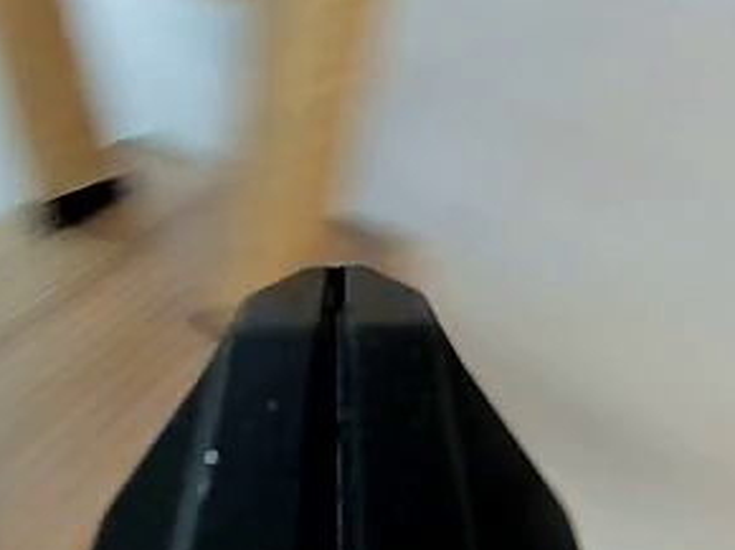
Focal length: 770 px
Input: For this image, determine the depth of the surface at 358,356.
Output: 7 centimeters
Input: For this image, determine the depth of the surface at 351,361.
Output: 7 centimeters
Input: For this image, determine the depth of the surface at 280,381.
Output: 7 centimeters
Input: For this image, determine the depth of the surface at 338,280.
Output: 9 centimeters
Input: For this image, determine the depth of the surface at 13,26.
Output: 24 centimeters
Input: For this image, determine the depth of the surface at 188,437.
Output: 7 centimeters
